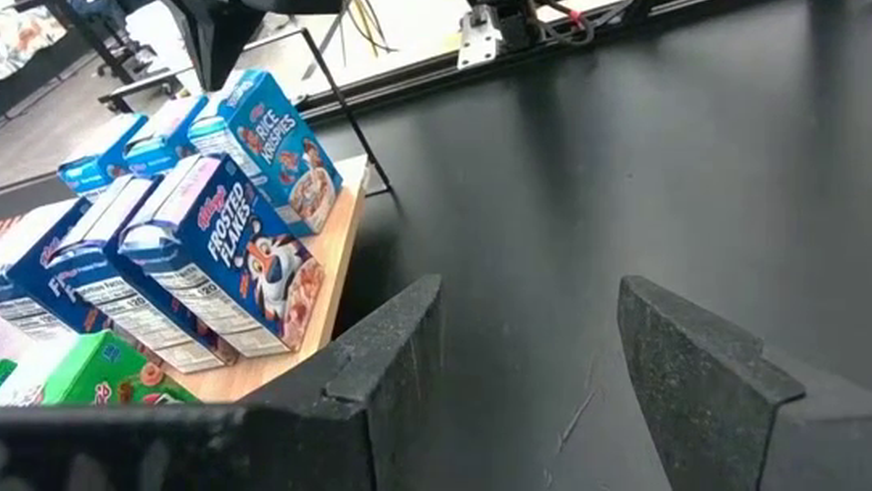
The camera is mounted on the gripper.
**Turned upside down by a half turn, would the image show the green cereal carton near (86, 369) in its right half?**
yes

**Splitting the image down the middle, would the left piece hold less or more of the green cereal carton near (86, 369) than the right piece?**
more

